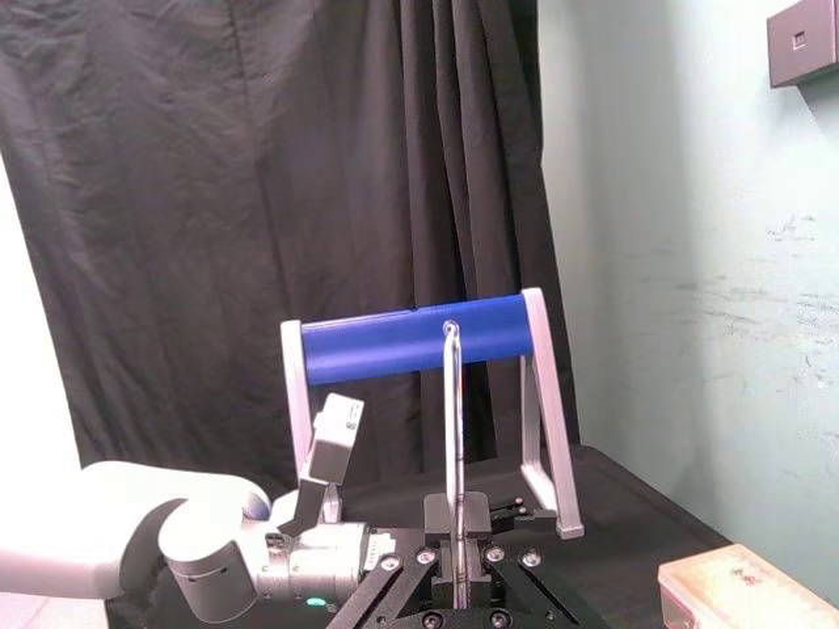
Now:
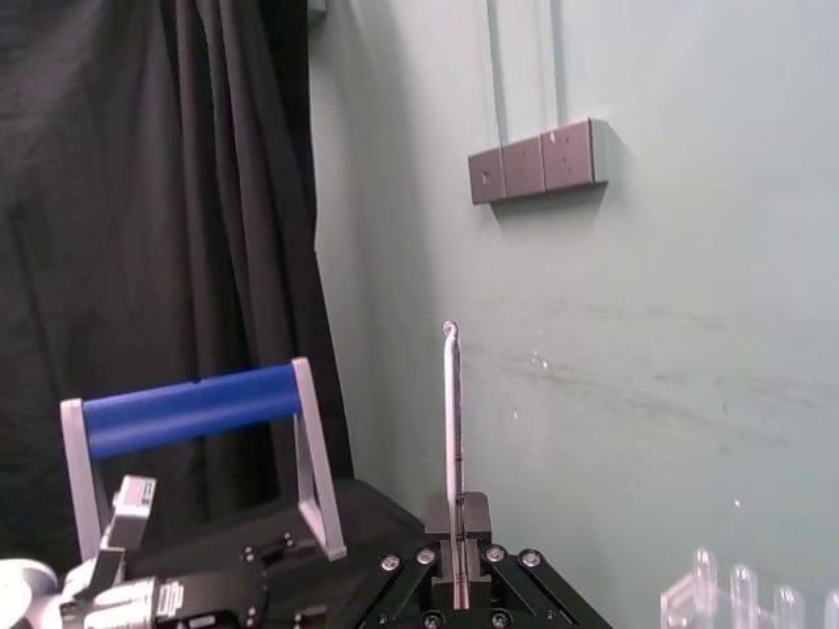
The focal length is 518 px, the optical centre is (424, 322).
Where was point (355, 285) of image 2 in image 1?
[584, 228]
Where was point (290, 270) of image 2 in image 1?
[514, 201]
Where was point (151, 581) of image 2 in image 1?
[360, 527]
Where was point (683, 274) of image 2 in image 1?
out of view
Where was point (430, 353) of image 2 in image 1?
[683, 303]
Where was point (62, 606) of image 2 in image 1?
[268, 536]
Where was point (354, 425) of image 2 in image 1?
[576, 389]
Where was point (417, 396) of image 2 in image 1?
[661, 357]
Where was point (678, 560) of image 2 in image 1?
out of view
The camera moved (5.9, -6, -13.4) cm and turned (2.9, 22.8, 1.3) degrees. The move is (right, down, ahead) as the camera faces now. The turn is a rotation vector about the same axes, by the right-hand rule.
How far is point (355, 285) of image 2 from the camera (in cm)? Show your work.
Same point in image 1: (584, 228)
Lens distortion: small
Corrected for the turn = (584, 228) rotated by (-2.9, -22.8, -1.3) degrees = (371, 257)
Shift in y = 257 − 285 = -28 px
Pixels from centre = 257 − 322 = -65 px
Depth = (focal length × move down − pixels from centre × move ahead) / shift = (518 × (-6) − (-65) × (-13.4)) / (-28) = (-3108 − 871) / (-28) = -3979 / (-28) = 142.1 cm
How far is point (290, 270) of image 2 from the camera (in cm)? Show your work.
Same point in image 1: (514, 201)
Lens distortion: small
Corrected for the turn = (514, 201) rotated by (-2.9, -22.8, -1.3) degrees = (303, 228)
Shift in y = 228 − 270 = -42 px
Pixels from centre = 228 − 322 = -94 px
Depth = (focal length × move down − pixels from centre × move ahead) / shift = (518 × (-6) − (-94) × (-13.4)) / (-42) = (-3108 − 1259.6) / (-42) = -4367.6 / (-42) = 104.0 cm
